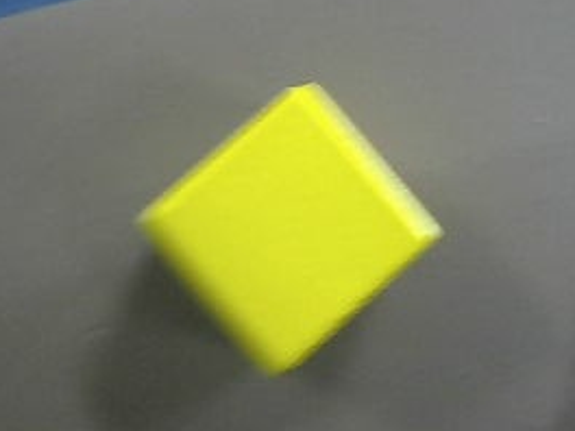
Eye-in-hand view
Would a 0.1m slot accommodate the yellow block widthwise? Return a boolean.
True
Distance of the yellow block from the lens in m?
0.240m
